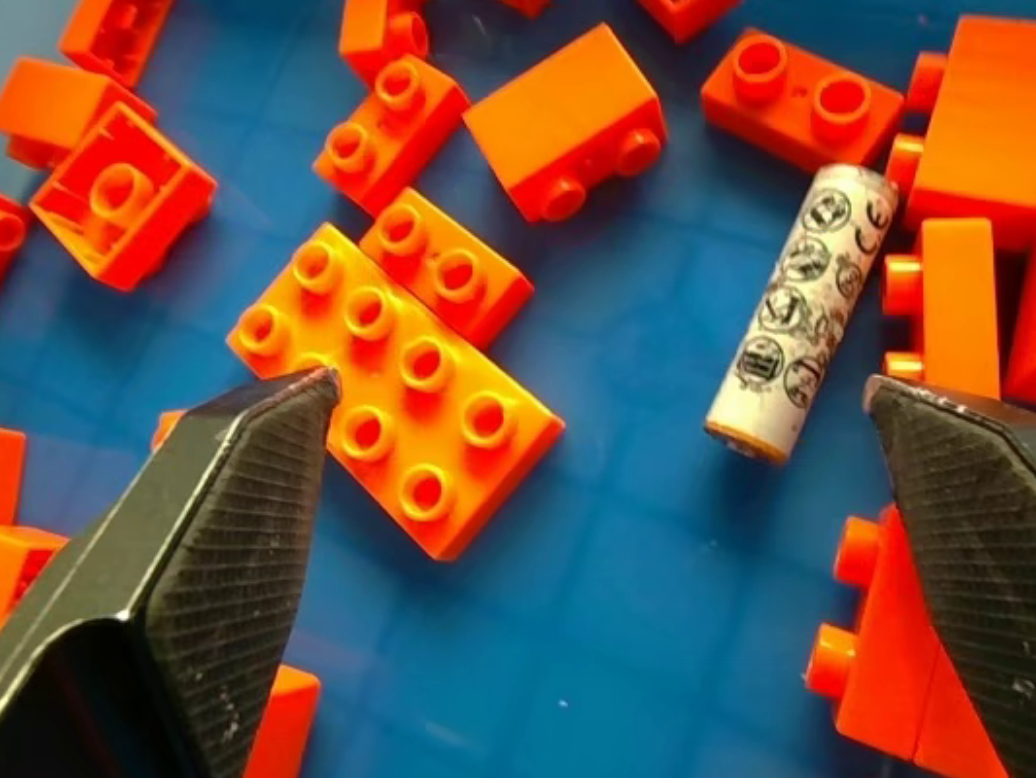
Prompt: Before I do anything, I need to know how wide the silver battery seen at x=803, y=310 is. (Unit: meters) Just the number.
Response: 0.013

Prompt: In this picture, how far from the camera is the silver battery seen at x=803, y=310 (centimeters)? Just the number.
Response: 11.9

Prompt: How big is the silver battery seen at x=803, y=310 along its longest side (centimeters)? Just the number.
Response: 5.0

